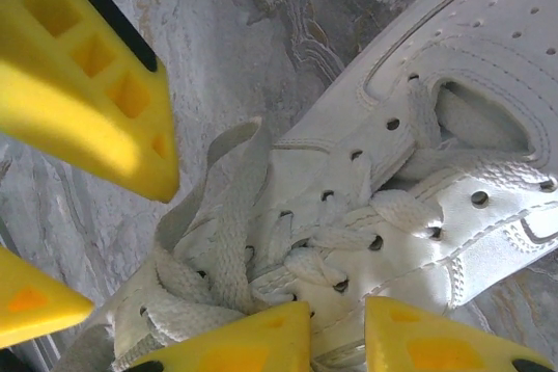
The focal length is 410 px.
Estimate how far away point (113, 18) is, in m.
0.108
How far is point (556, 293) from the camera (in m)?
0.148
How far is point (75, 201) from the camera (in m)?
0.275
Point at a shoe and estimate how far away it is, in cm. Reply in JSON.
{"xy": [496, 122], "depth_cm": 9.2}
